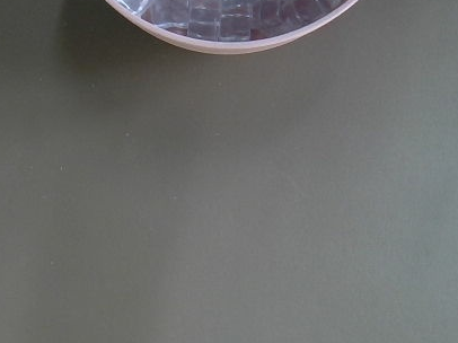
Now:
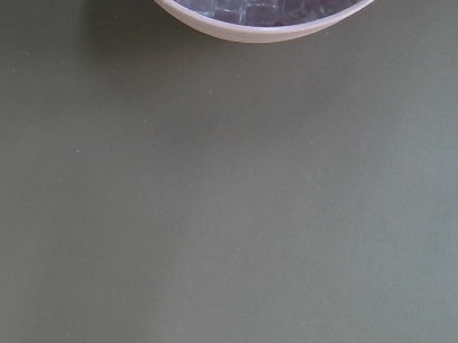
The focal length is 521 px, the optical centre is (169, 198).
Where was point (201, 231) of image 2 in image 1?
[188, 243]
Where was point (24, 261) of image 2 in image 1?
[13, 280]
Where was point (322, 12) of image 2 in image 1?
[298, 19]
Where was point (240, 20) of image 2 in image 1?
[215, 31]
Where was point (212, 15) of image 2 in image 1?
[187, 27]
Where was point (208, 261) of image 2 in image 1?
[196, 273]
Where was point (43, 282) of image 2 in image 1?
[33, 301]
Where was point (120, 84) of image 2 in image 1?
[99, 98]
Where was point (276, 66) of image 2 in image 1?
[257, 72]
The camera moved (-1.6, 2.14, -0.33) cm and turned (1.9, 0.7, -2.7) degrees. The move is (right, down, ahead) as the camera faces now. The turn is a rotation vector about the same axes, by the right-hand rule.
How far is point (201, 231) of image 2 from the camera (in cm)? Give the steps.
In image 1: (188, 243)
Lens distortion: small
Without the rotation = (188, 243) rotated by (-1.9, -0.7, 2.7) degrees = (179, 261)
Shift in y = 261 - 231 = 30 px
Pixels from centre = 261 - 198 = 63 px
Depth = (focal length * move down - pixels from centre * move ahead) / shift = (521 * 2.14 - 63 * (-0.33)) / 30 = (1114.94 - (-20.79)) / 30 = 1135.73 / 30 = 37.9 cm
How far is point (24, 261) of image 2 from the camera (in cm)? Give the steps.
In image 1: (13, 280)
Lens distortion: small
Without the rotation = (13, 280) rotated by (-1.9, -0.7, 2.7) degrees = (1, 290)
Shift in y = 290 - 261 = 29 px
Pixels from centre = 290 - 198 = 92 px
Depth = (focal length * move down - pixels from centre * move ahead) / shift = (521 * 2.14 - 92 * (-0.33)) / 29 = (1114.94 - (-30.36)) / 29 = 1145.3 / 29 = 39.5 cm
